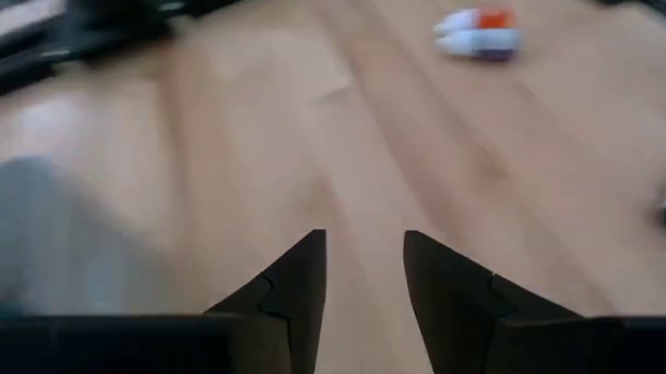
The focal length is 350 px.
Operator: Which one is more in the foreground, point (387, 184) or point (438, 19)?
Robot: Point (387, 184) is in front.
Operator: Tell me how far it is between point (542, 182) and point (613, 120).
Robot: Best guess: 60 mm.
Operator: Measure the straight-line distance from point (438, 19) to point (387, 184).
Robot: It's about 150 mm.
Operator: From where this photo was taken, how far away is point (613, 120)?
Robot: It's about 193 mm away.
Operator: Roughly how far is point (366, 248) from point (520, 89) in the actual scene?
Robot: About 138 mm, straight-line.
